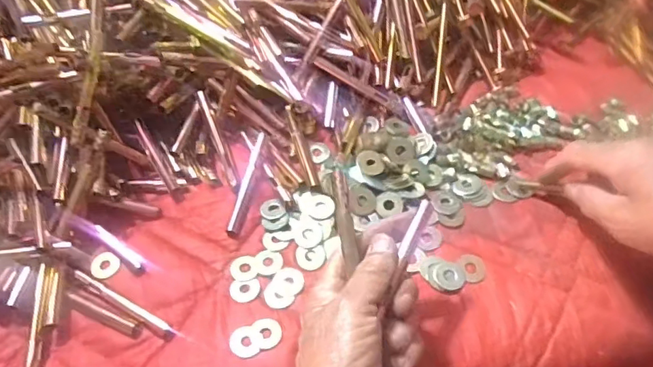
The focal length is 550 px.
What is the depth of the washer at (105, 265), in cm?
41.2
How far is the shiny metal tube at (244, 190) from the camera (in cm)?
44.4
